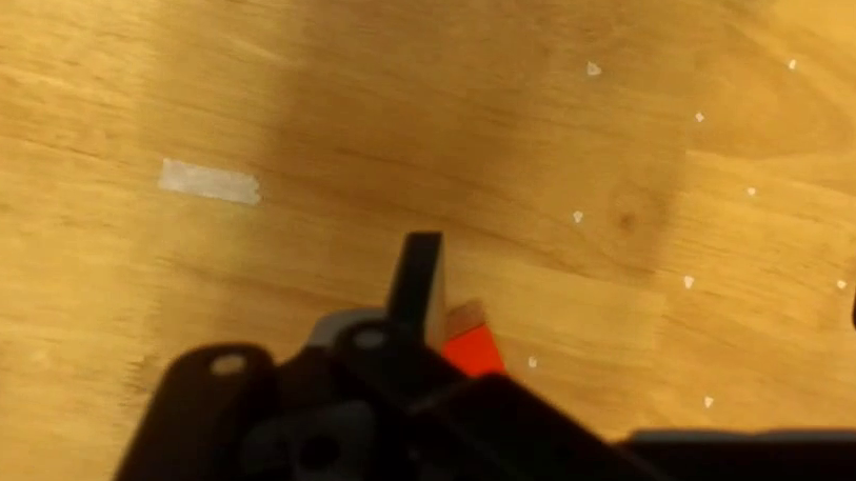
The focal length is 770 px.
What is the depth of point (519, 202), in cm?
38.1
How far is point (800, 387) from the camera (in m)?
0.434
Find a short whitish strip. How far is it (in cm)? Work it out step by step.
Pixel: (210, 182)
Opposite edges: (162, 173), (259, 192)
Size in the image = sqrt((259 - 162)**2 + (192 - 173)**2) = 99 px
Physical size ~ 4.2 cm
Distance from the camera = focal length * physical size / size in the image = 770 * 4.2 / 99 = 32.7 cm
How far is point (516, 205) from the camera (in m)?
0.381
